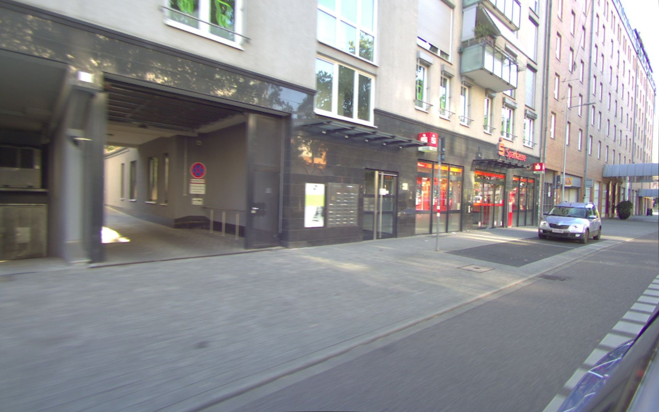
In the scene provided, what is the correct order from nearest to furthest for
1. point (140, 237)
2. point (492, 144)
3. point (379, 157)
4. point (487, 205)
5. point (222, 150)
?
point (140, 237)
point (379, 157)
point (222, 150)
point (492, 144)
point (487, 205)

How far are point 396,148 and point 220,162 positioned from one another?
645 cm

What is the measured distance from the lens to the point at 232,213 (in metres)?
11.8

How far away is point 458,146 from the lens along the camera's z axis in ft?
49.9

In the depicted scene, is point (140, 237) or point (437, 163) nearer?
point (140, 237)

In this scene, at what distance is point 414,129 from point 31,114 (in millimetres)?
12766

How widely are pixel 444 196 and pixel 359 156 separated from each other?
640cm

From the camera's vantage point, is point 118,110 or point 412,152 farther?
point 412,152

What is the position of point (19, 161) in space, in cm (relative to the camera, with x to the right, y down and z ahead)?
(-1238, -160, 1381)

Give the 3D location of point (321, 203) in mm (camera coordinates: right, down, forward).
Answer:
(-104, 32, 10001)

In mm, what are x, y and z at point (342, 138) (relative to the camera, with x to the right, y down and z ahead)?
(539, -1886, 10457)

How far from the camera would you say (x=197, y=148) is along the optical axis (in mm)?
13512

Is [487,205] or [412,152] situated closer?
[412,152]

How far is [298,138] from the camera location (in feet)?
30.7

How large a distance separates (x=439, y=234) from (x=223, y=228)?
826 cm

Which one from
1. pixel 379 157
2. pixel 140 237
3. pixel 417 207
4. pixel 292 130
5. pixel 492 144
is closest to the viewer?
pixel 292 130

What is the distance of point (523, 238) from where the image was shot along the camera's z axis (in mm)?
13416

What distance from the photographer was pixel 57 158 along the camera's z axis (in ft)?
118

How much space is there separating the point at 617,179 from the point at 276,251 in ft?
156

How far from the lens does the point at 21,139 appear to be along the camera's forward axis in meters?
14.6

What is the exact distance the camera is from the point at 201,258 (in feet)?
24.0

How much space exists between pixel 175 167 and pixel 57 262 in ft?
22.8

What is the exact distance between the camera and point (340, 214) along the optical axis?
1040 cm
